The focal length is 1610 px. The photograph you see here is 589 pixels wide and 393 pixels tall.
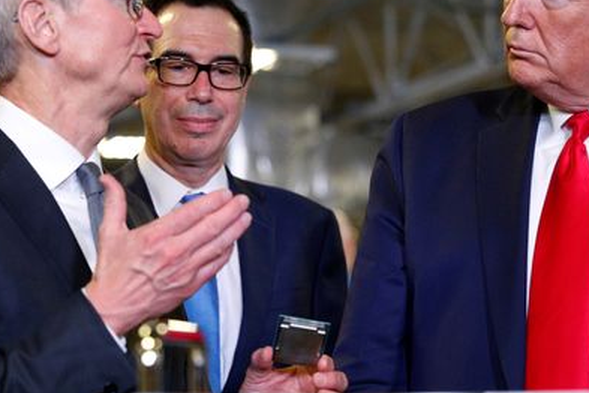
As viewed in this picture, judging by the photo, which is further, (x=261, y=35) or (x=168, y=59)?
(x=261, y=35)

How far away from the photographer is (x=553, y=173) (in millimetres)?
2641

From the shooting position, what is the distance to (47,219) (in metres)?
2.32

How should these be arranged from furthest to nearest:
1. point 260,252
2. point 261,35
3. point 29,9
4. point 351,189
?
point 351,189 → point 261,35 → point 260,252 → point 29,9

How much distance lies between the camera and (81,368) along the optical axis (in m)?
2.08

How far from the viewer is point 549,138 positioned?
8.93 ft

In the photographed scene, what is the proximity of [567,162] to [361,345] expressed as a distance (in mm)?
448

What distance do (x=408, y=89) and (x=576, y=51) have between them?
1188 centimetres

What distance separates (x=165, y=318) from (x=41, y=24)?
486 mm

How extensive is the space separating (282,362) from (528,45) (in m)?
0.65

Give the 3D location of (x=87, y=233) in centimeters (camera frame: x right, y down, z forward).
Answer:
(-31, 6, 241)

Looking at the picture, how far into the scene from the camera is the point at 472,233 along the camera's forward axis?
264 cm

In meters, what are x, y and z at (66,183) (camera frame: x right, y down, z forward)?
(-0.34, -0.02, 2.41)

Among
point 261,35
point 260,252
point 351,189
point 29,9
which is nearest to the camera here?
point 29,9

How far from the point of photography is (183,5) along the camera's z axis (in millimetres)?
3644

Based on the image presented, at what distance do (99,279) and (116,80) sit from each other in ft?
1.51

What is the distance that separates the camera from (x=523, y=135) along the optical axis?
2.72m

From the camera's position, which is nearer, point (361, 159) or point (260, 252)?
point (260, 252)

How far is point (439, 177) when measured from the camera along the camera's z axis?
274 centimetres

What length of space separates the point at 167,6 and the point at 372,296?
1.22 meters

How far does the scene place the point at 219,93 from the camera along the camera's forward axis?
3.58 metres

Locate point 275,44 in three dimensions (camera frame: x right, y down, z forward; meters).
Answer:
(-0.12, -0.95, 10.04)

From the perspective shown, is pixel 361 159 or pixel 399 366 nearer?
pixel 399 366
